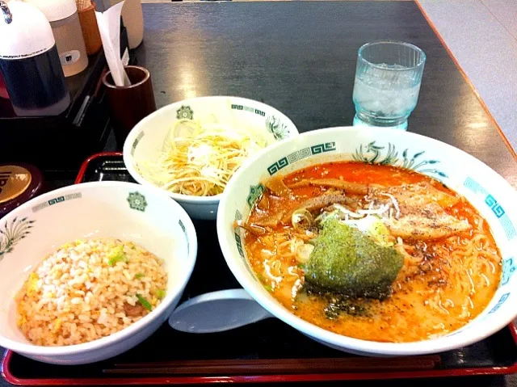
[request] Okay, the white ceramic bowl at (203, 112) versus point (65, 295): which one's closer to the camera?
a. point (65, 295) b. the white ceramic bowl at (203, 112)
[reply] a.
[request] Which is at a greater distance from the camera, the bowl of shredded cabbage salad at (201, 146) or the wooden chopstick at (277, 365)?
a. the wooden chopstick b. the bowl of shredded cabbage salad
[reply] b.
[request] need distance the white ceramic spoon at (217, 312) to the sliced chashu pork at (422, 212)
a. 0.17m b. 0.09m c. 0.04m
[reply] a.
